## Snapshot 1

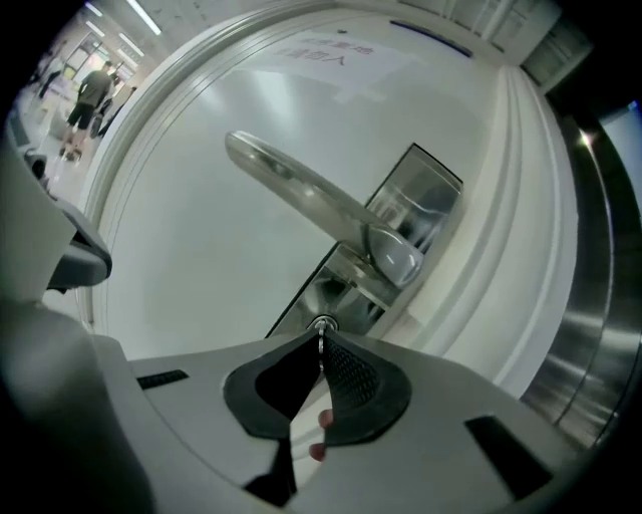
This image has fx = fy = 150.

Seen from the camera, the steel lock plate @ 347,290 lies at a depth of 122 millimeters.
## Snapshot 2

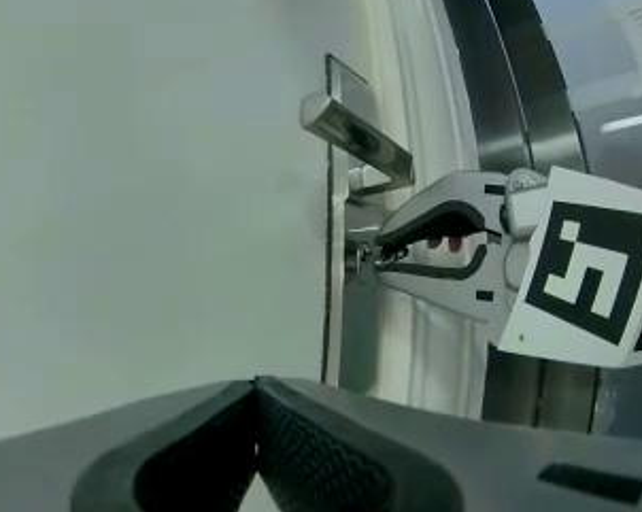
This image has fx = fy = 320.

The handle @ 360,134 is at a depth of 190 millimeters.
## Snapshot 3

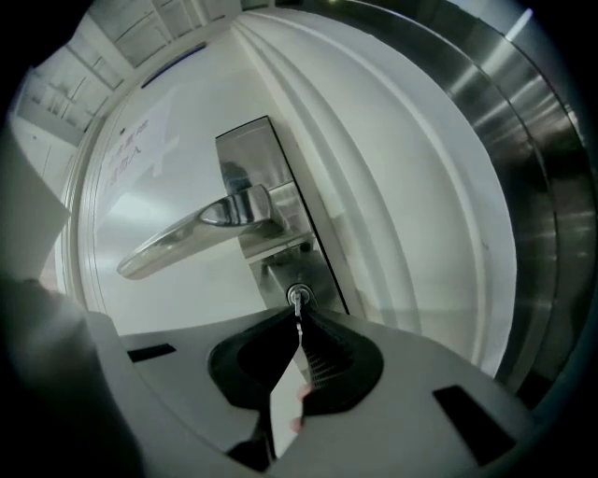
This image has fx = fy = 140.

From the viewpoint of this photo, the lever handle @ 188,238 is 65 millimeters away.
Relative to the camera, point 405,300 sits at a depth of 93 millimeters.
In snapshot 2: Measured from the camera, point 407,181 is 253 millimeters away.
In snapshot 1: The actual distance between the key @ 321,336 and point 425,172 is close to 177 millimeters.
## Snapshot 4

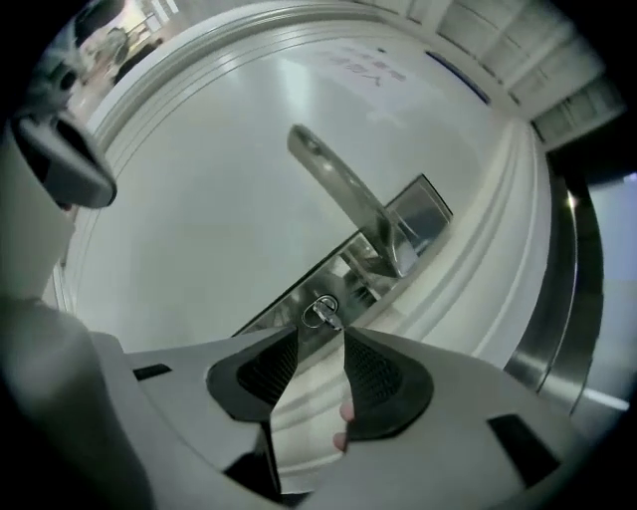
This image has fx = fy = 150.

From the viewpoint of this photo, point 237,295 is 149 millimeters away.
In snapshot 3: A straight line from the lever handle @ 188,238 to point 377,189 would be 130 millimeters long.
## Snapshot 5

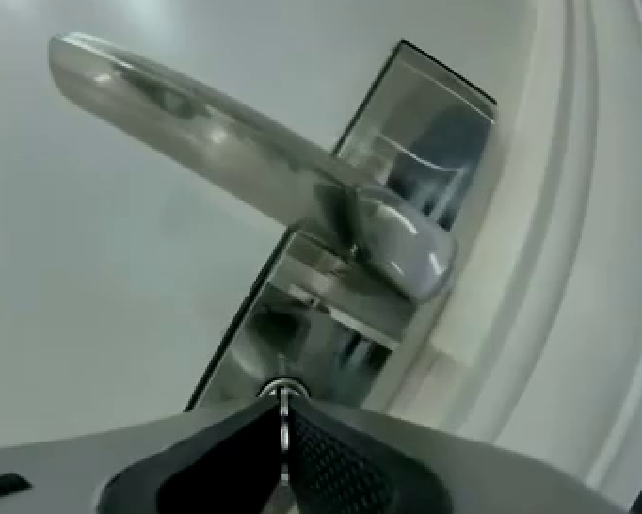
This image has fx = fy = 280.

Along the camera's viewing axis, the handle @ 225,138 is 60 millimeters out.
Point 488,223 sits 139 millimeters from the camera.
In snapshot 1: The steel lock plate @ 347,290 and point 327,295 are 17 millimeters apart.
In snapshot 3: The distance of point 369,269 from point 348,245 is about 25 millimeters.
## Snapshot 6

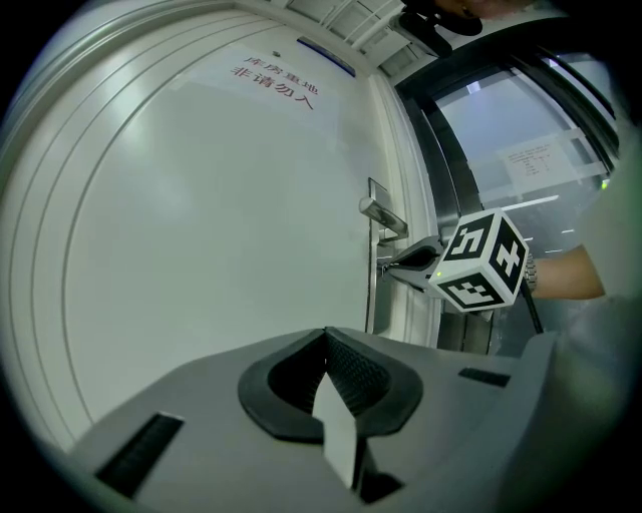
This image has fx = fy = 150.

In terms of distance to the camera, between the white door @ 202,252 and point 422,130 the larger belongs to point 422,130.
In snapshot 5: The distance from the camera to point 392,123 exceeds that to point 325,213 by 69 millimeters.
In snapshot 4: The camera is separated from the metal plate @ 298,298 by 145 millimeters.
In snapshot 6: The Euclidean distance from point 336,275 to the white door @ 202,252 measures 175 millimeters.
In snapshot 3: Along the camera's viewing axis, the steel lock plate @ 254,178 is 128 millimeters out.
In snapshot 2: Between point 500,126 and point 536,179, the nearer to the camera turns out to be point 536,179.
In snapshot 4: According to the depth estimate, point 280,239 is 154 millimeters from the camera.
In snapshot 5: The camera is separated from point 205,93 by 60 millimeters.
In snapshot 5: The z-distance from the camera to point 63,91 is 58 millimeters.
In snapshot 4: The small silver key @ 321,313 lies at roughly 143 millimeters from the camera.
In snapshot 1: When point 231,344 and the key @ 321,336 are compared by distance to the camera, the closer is the key @ 321,336.
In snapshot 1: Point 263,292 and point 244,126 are 215 millimeters apart.
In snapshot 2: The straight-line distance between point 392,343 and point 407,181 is 152 millimeters.
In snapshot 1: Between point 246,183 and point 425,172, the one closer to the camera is point 425,172.
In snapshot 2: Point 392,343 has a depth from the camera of 310 millimeters.
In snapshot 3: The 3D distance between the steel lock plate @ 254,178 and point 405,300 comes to 172 millimeters.
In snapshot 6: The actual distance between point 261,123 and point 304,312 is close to 282 millimeters.
